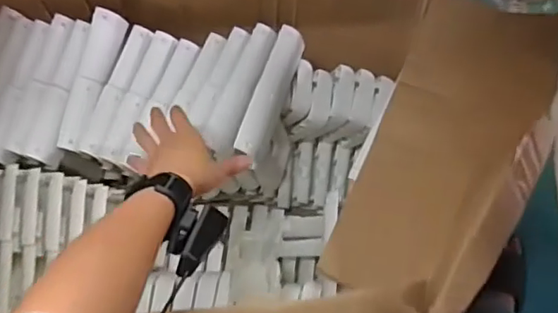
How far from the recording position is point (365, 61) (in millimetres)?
980

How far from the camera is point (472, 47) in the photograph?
69.5cm

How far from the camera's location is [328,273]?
2.320 feet

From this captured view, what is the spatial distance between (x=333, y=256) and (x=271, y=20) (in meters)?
0.407

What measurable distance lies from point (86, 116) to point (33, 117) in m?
0.068

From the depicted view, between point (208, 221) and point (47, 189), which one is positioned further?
point (47, 189)

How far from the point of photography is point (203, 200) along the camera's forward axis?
0.951 meters

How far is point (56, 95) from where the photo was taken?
2.554ft

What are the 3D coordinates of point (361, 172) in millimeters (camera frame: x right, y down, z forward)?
(108, 21, 735)

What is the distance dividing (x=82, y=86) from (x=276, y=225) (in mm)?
358

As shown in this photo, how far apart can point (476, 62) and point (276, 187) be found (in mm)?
383

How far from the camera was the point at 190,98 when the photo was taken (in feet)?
2.614

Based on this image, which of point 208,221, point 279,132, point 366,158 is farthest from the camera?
point 279,132

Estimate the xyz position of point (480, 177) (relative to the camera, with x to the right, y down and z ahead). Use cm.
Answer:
(23.9, 2.5, 66.5)

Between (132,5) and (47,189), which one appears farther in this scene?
(132,5)

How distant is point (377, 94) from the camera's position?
2.777ft

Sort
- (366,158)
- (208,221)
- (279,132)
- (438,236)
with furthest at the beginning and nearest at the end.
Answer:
(279,132) > (366,158) > (438,236) > (208,221)

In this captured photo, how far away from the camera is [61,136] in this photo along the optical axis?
78.1cm

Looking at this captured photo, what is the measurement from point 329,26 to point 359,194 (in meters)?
0.356

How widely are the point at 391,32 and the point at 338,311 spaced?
1.779 feet

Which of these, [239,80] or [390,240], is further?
[239,80]

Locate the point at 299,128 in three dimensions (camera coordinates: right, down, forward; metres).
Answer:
(0.033, -0.044, 0.892)

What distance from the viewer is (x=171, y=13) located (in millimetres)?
959
